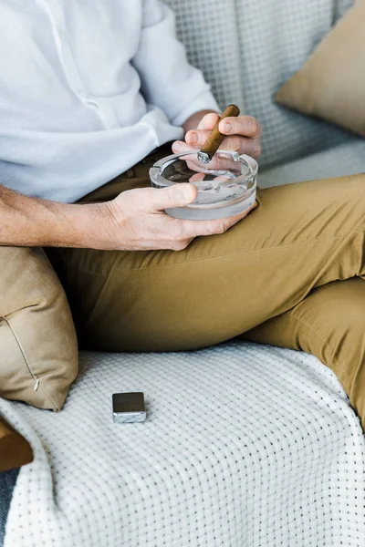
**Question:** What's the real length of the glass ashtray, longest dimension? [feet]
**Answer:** Approximately 0.5 feet

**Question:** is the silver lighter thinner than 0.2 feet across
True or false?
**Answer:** True

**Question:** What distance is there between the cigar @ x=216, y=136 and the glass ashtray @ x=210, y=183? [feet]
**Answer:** Approximately 0.2 feet

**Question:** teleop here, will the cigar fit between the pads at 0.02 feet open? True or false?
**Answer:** False

